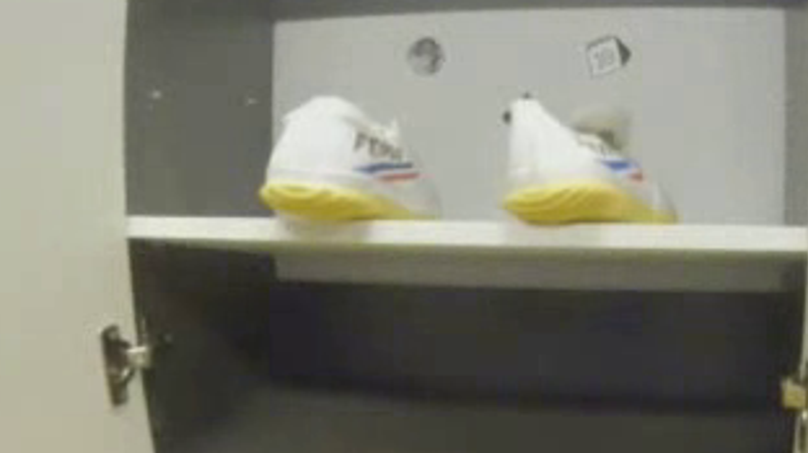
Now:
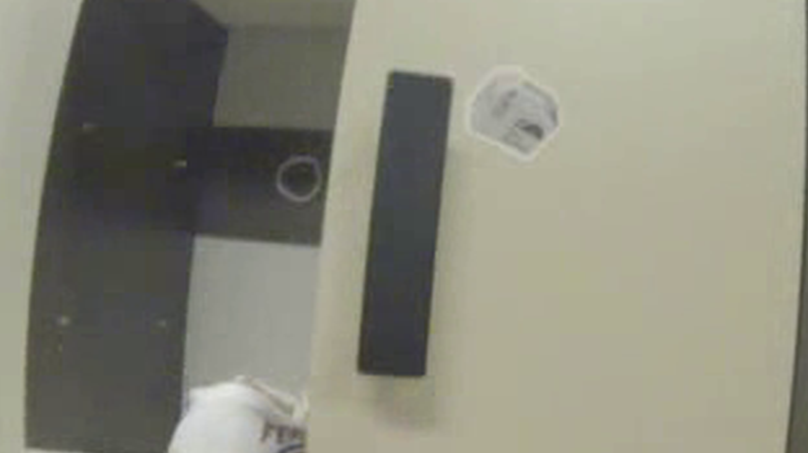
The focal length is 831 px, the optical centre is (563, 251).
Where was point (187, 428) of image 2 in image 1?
[284, 146]
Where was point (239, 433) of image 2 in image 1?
[335, 143]
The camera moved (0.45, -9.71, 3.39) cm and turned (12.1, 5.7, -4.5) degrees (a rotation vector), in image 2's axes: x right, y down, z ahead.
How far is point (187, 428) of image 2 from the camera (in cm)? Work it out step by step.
Same point in image 1: (284, 146)
Lens distortion: too large to triangulate
Estimated depth ≈ 41.9 cm
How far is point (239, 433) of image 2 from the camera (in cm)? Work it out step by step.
Same point in image 1: (335, 143)
Lens distortion: too large to triangulate
Estimated depth ≈ 42.9 cm
